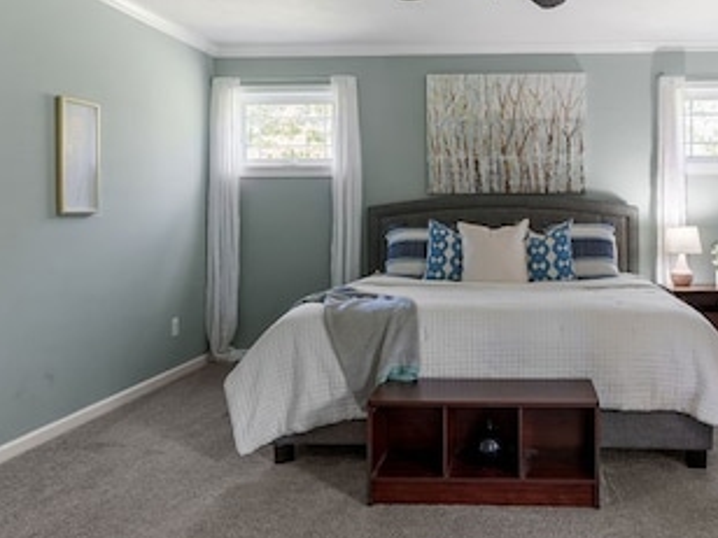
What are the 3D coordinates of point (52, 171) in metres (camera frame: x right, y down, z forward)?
(-1.52, -0.52, 3.80)

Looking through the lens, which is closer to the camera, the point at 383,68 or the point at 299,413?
the point at 299,413

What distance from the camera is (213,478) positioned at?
3128mm

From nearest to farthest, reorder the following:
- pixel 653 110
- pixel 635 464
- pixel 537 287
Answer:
pixel 635 464
pixel 537 287
pixel 653 110

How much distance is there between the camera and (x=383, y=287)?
3927 mm

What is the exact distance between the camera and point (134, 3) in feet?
14.2

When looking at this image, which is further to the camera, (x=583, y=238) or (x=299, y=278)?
(x=299, y=278)

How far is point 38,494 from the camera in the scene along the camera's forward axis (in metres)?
3.11

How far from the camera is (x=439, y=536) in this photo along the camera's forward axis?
2.41 m

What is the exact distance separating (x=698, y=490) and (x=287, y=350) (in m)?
1.83

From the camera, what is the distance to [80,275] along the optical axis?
4059 millimetres

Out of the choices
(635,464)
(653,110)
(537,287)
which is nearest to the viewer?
(635,464)

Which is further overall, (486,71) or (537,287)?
(486,71)

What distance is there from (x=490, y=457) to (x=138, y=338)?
8.76 feet

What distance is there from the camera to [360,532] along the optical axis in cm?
250

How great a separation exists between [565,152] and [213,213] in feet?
8.91

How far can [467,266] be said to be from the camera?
430 cm

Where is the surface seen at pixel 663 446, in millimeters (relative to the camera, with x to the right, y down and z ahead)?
(1334, 783, 2774)

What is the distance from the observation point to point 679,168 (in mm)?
4526

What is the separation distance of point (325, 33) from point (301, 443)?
9.72 ft

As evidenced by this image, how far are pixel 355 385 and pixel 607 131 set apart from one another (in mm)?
2964

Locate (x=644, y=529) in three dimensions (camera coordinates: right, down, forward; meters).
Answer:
(1.02, 0.93, 2.29)

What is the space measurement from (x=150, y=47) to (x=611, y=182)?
10.9ft
